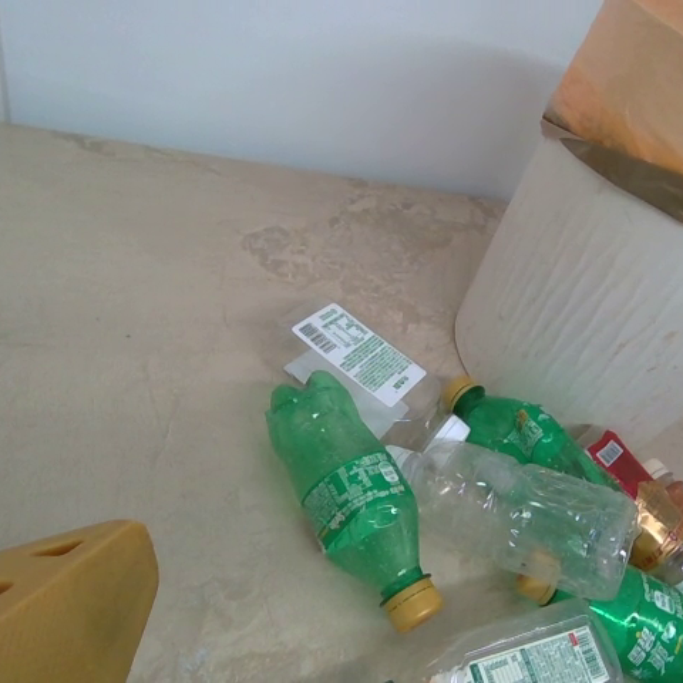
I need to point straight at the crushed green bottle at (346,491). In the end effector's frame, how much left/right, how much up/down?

4.3 cm to the left; 13.9 cm down

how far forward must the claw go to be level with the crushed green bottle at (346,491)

Roughly 16.9 cm

